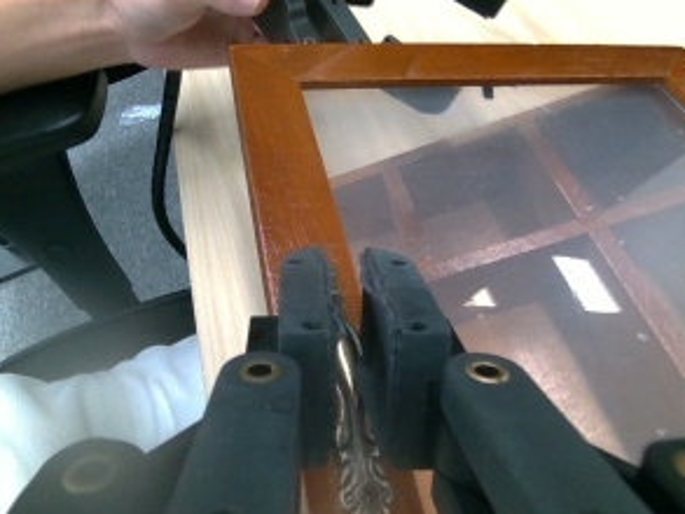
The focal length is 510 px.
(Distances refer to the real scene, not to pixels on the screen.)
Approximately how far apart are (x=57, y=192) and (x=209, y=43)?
6.83 inches

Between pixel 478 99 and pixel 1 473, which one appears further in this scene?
pixel 1 473

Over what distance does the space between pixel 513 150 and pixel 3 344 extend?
128.6 cm

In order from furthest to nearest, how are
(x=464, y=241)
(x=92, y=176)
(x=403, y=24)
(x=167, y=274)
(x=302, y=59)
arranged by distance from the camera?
(x=92, y=176)
(x=167, y=274)
(x=403, y=24)
(x=302, y=59)
(x=464, y=241)

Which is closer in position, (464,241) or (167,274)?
(464,241)

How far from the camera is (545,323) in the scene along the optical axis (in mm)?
157

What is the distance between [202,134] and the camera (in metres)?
0.376

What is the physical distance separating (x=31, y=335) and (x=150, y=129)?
65.8cm

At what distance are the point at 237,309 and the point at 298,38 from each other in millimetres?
147

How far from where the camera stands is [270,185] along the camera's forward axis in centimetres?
16.6

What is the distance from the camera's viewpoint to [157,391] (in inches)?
13.18

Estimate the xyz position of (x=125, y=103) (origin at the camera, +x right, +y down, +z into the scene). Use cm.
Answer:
(-68.1, -47.9, 153.1)

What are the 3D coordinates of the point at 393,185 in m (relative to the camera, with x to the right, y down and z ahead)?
(0.018, -0.026, 0.185)

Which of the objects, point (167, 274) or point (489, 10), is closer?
point (489, 10)

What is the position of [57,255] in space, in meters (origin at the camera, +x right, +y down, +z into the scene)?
(-0.252, -0.001, 0.425)

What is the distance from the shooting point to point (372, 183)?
0.184m

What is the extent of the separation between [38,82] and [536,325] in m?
0.333

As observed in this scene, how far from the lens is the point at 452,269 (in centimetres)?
16.8

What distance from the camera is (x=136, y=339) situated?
1.495 feet

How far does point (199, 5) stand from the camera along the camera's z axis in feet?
0.823

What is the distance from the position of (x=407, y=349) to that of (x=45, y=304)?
1306 millimetres

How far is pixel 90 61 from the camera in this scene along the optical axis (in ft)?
0.985

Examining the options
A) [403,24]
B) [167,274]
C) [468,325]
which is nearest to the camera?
[468,325]
